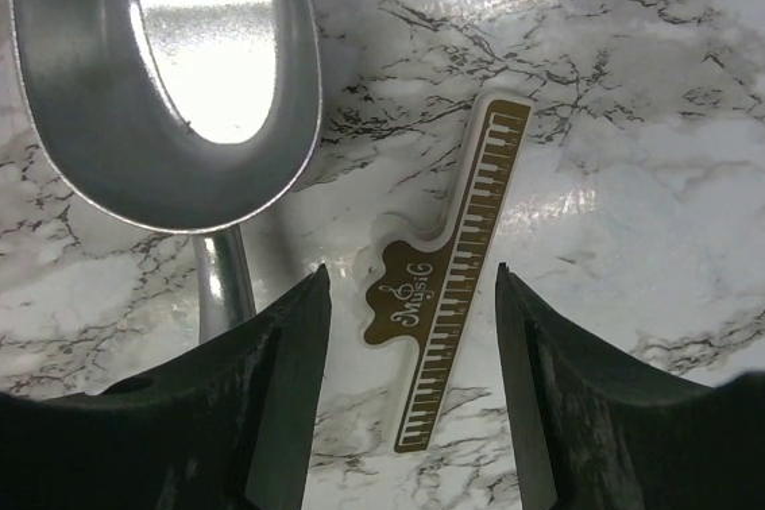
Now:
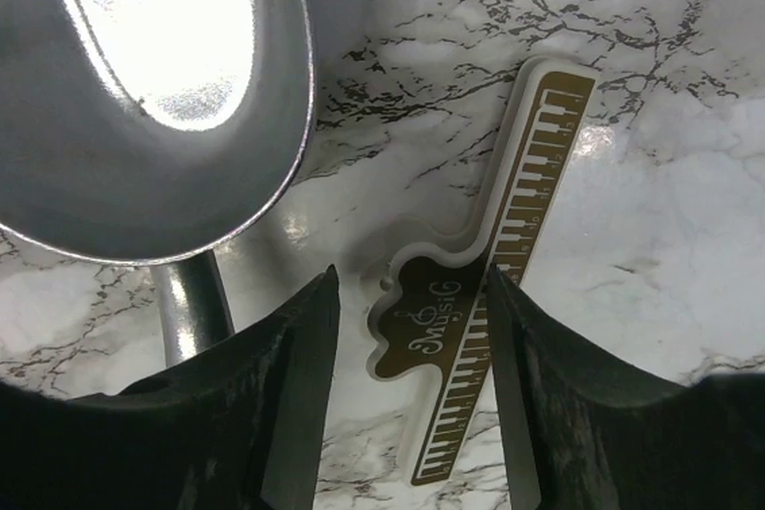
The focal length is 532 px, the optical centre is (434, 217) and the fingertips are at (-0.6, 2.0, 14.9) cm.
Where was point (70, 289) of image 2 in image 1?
[117, 275]
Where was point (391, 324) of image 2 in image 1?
[377, 297]
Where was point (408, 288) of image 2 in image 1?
[390, 266]
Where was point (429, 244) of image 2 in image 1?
[407, 232]
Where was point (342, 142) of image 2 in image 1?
[340, 155]
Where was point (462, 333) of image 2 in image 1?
[434, 310]
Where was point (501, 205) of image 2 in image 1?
[462, 202]
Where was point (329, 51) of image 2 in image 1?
[332, 86]
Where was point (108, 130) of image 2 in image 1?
[164, 142]
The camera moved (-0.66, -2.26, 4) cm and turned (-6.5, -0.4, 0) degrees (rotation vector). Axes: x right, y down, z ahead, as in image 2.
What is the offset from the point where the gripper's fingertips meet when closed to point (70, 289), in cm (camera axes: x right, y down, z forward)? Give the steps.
Match in image 1: (117, 275)
Lens distortion: small
With the camera's turn undone = (117, 275) rotated by (6.5, 0.4, 0) degrees = (124, 214)
Disparity in y = 214 - 289 = -75 px
Pixels from centre = 214 - 217 = -3 px
Depth = (focal length * move down - pixels from centre * move ahead) / disparity = (532 * (-2.26) - (-3) * 4) / (-75) = (-1202.32 - (-12)) / (-75) = -1190.32 / (-75) = 15.9 cm
Right of the camera = (x - centre x) * depth / focal length = (70 - 434) * 15.9 / 532 = -10.9 cm
Down from the camera = (y - centre y) * depth / focal length = (289 - 217) * 15.9 / 532 = 2.2 cm
Offset = (right, down, depth) - fingertips = (-10.9, 2.2, 15.9) - (-0.6, 2.0, 14.9) = (-10.3, 0.2, 1.0) cm
Between the fingers? no
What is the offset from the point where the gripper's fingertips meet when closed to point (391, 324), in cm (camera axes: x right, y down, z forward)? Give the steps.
Match in image 1: (377, 297)
Lens distortion: small
With the camera's turn undone = (377, 297) rotated by (6.5, 0.4, 0) degrees = (381, 236)
Disparity in y = 236 - 324 = -88 px
Pixels from centre = 236 - 217 = 19 px
Depth = (focal length * move down - pixels from centre * move ahead) / disparity = (532 * (-2.26) - 19 * 4) / (-88) = (-1202.32 - 76) / (-88) = -1278.32 / (-88) = 14.5 cm
Right of the camera = (x - centre x) * depth / focal length = (391 - 434) * 14.5 / 532 = -1.2 cm
Down from the camera = (y - centre y) * depth / focal length = (324 - 217) * 14.5 / 532 = 2.9 cm
Offset = (right, down, depth) - fingertips = (-1.2, 2.9, 14.5) - (-0.6, 2.0, 14.9) = (-0.6, 0.9, -0.4) cm
Between the fingers? yes
